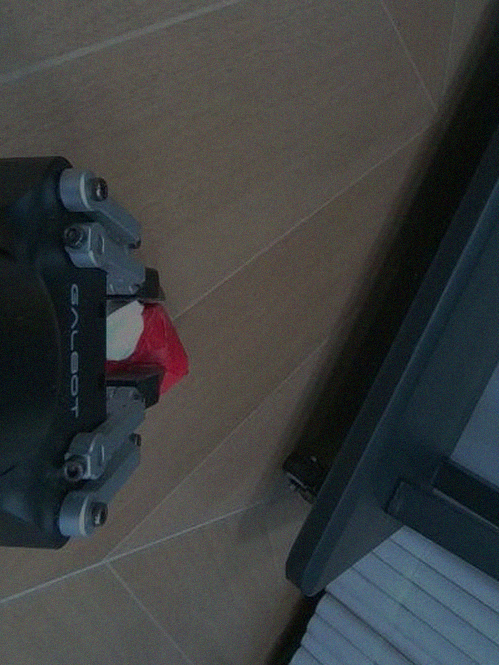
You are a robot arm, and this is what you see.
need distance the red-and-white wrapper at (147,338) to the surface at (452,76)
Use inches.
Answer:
Around 14.8 in.
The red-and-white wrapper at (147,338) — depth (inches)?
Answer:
8.1 in or so.
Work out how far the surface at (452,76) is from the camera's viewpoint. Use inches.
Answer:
That's 16.1 in.
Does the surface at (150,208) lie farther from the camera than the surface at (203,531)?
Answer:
nope
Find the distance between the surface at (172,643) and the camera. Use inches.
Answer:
18.6 in.
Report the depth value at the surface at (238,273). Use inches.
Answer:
Depth: 12.0 in.
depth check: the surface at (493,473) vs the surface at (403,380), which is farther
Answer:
Probably the surface at (493,473).
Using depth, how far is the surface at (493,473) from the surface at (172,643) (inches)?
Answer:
Best guess: 21.5 in.
